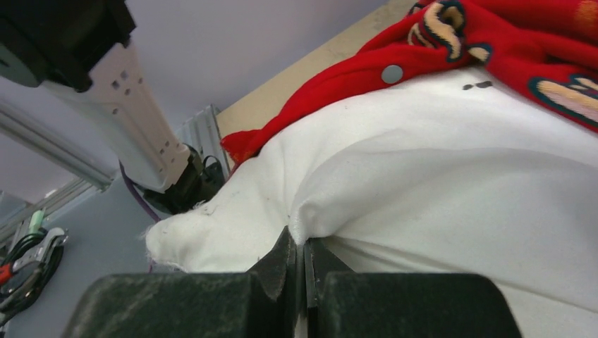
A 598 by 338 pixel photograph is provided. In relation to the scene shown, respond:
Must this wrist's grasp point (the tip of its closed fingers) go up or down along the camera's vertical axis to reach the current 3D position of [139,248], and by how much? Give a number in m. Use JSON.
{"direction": "down", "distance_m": 0.106}

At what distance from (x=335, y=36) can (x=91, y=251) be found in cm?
66.6

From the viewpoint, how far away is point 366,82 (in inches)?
7.22

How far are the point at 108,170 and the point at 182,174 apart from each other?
1.406ft

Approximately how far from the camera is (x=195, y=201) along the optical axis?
44.1 centimetres

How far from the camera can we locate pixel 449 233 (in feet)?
0.414

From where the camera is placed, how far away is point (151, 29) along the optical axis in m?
0.564

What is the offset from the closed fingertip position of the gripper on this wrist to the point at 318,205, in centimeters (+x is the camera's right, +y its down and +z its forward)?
(0.7, -1.3, -2.3)

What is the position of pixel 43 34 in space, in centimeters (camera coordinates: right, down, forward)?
(-14.6, -7.7, 16.9)

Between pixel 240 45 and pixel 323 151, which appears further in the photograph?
pixel 240 45

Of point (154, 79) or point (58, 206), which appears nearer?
point (154, 79)

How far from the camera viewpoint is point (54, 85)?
0.203m

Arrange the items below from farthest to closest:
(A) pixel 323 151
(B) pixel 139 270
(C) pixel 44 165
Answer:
(C) pixel 44 165
(B) pixel 139 270
(A) pixel 323 151

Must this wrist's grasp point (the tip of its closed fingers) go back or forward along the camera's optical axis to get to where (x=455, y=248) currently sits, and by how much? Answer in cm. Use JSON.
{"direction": "back", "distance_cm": 2.5}

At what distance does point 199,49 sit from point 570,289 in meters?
0.659

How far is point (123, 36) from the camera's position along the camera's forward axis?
219 millimetres

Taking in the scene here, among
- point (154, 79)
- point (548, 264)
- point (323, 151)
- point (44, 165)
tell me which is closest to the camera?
point (548, 264)

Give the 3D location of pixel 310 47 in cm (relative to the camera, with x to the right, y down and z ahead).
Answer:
(1.3, -28.1, 68.1)

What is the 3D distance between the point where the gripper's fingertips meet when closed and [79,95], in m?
0.188

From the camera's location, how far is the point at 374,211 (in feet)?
0.438

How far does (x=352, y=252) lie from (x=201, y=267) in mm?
83

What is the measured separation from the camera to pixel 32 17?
0.162 m

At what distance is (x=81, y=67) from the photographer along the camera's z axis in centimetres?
19.7

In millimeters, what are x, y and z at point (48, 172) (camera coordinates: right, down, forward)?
(-621, -1, 733)

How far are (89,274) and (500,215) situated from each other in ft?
2.159

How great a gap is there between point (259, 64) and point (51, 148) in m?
0.456

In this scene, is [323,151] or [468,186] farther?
[323,151]
